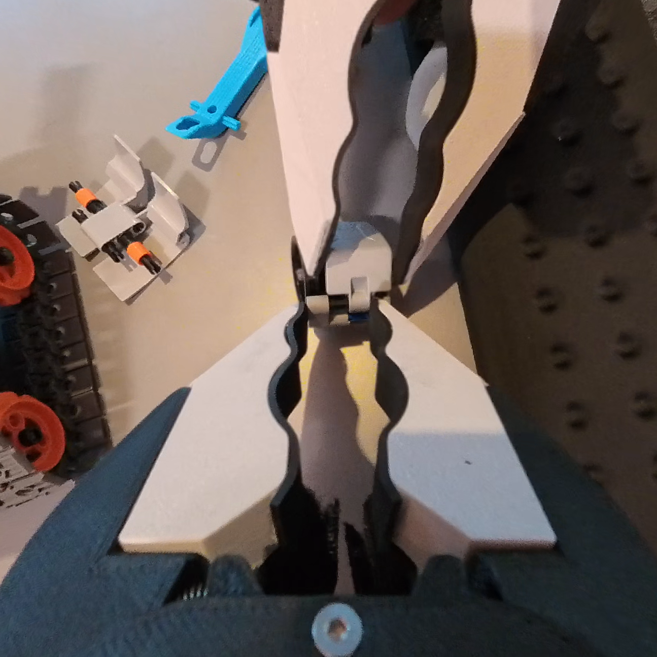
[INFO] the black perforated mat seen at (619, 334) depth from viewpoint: 146 millimetres
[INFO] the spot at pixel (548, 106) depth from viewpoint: 167 millimetres
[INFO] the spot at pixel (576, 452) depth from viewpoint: 140 millimetres
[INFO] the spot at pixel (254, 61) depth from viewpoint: 203 millimetres
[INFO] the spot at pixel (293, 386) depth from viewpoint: 105 millimetres
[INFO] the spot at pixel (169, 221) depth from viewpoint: 192 millimetres
